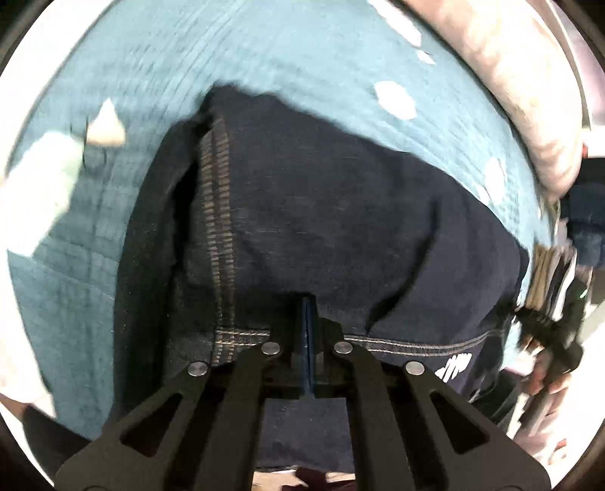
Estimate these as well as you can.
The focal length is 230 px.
**Of point [385, 137] and point [134, 230], which sits deeper in the scene?**
Point [385, 137]

**Give the depth of point [190, 284] relative to the camera.**
0.105 m

**Give me the range from the camera to point [234, 104].**
0.101 m

**Which one is deeper in the image, point [140, 282] or point [402, 276]?**
Point [402, 276]

**How much distance lies between point [140, 282] and point [208, 155], point to point?**
0.072 m

**Can you tell how far point [208, 155] is from the camera?**
0.096 m

